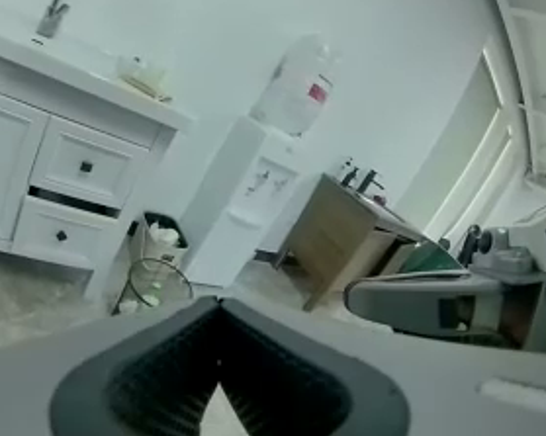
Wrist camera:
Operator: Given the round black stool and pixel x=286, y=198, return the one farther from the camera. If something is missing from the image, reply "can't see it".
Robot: can't see it
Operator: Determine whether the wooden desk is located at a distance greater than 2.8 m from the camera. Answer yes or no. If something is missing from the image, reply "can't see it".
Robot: no
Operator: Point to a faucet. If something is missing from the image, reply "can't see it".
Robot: x=53, y=6
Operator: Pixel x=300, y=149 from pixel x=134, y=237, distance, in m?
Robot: approximately 0.89 m
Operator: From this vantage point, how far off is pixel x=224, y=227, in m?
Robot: approximately 1.33 m
